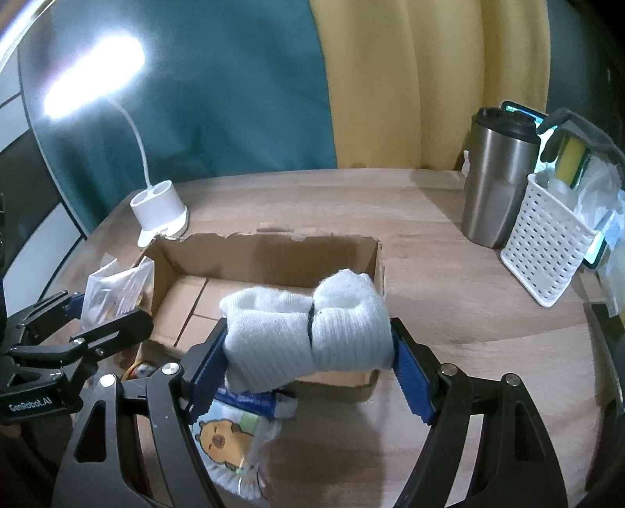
From where the picture was taken, the spot at pixel column 279, row 150 is about 43.7 centimetres away.
Along the camera's viewing axis, the spot at pixel column 446, row 214 is 31.0 centimetres out.
Taking depth into account, the spot at pixel column 446, row 214 and the spot at pixel column 263, row 375 are 32.7 centimetres apart.
The segment joining the spot at pixel column 193, row 397 and the spot at pixel column 228, row 349 has a length of 3.1 centimetres.
The camera is separated from the spot at pixel column 207, row 75 by 31.3 centimetres.
Ranking the spot at pixel column 263, row 375 and the spot at pixel column 409, row 100 by depth, the farther comes out as the spot at pixel column 409, row 100.
Looking through the camera, the spot at pixel column 193, row 397 is about 6.3 centimetres away.
